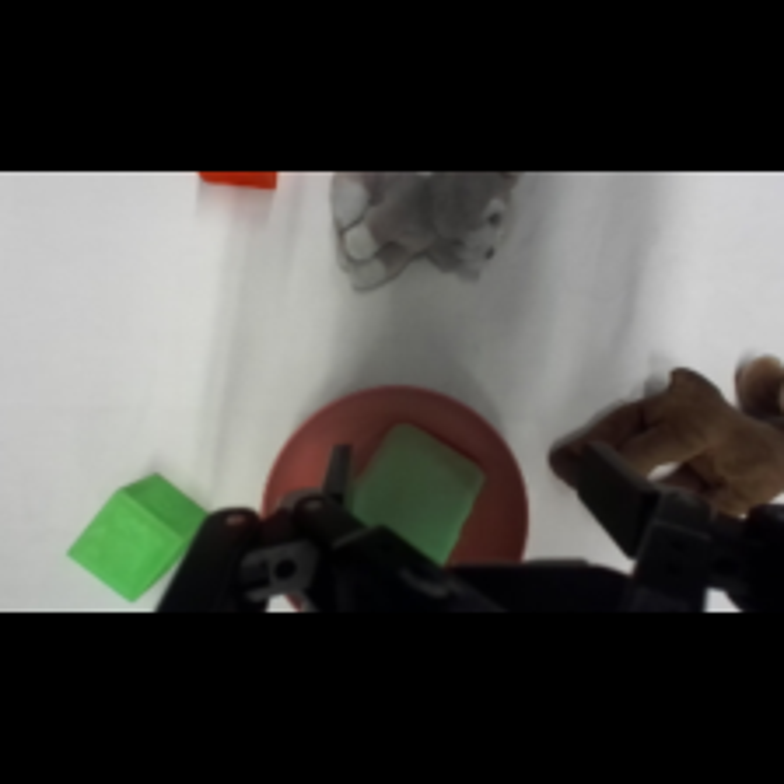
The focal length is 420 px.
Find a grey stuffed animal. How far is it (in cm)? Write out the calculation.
Location: (386, 222)
Edge pixels: (341, 231), (502, 231)
Span in pixels = 502 - 341 = 161 px
Actual span ≈ 10.5 cm
Distance = focal length * actual span / span in pixels = 420 * 10.5 / 161 = 27.4 cm
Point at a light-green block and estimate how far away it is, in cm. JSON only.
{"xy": [145, 526], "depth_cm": 28.5}
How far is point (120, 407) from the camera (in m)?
0.33
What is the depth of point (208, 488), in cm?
33.5
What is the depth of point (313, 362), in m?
0.33
